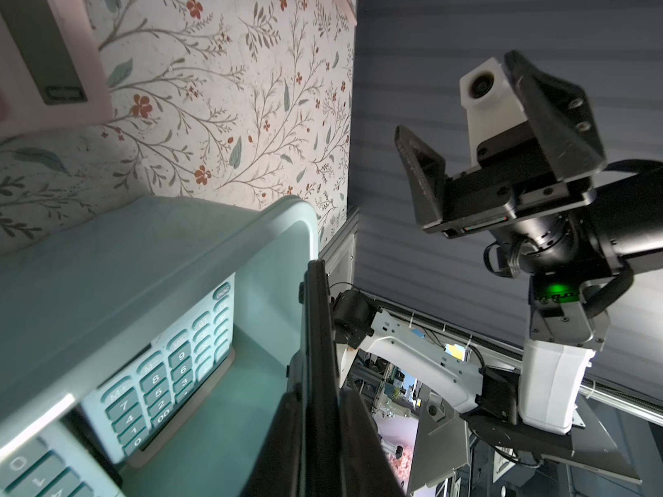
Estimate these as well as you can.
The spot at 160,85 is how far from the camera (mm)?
211mm
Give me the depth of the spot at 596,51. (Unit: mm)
432mm
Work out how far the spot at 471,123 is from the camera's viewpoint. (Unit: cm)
26.2cm
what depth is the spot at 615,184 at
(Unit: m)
0.232m
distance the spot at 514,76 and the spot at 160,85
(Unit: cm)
24.4cm
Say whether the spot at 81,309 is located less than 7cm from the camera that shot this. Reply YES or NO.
NO
